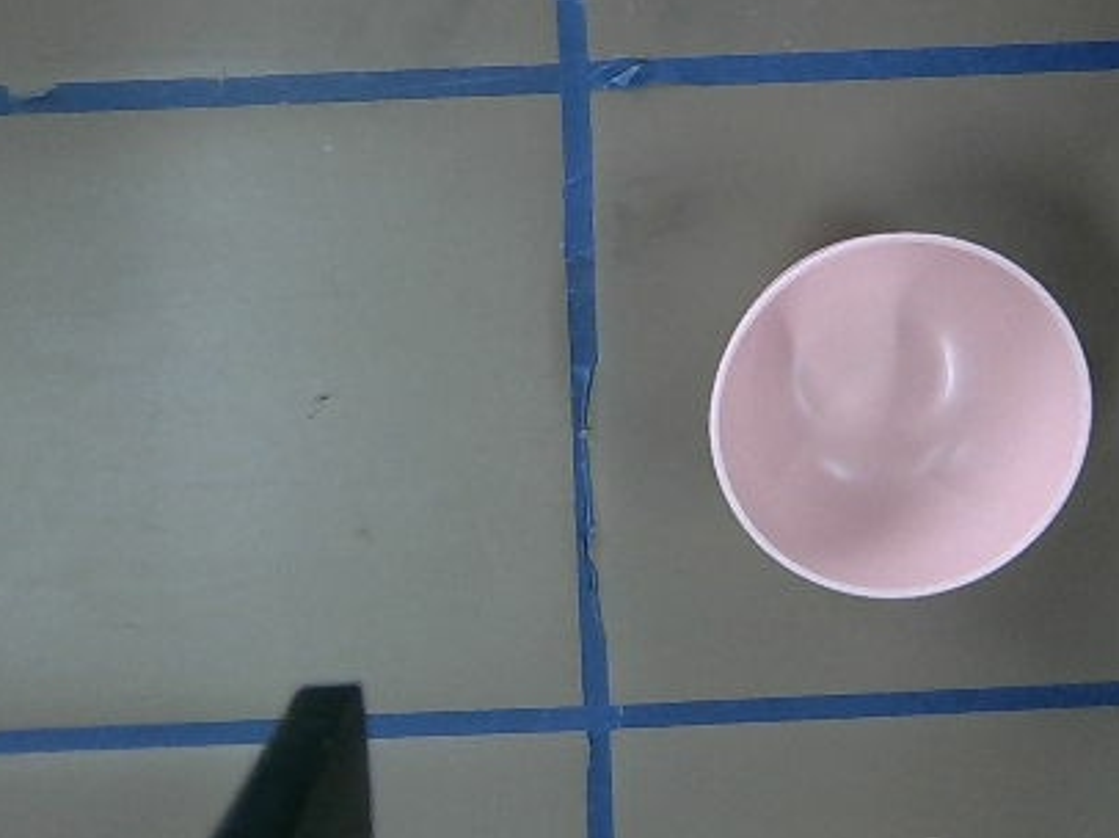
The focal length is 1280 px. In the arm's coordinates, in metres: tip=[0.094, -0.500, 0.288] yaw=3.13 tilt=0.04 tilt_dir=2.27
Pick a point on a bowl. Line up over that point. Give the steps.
Bowl: pixel (902, 395)
Where the gripper would land: (674, 303)
Gap right in the image ≈ 0.079 m
Gap up in the image ≈ -0.035 m
Image right, in the arm's axes = (cos(yaw), sin(yaw)) = (cos(3.13), sin(3.13)) = (-1.000, 0.012)
Image up, in the arm's axes = (-sin(yaw), cos(yaw)) = (-0.012, -1.000)
Move = gap right × image right + gap up × image up = 0.079 × (-1.000, 0.012) + (-0.035) × (-0.012, -1.000) = (-0.079, 0.036) m
Goal = tip + move = (0.094, -0.500) + (-0.079, 0.036) = (0.015, -0.464) m
Length of the move = √((-0.079)² + 0.036²) = 0.087 m
Lined up before moving (within 0.02 m)? 0.087 ≥ 0.02, so no
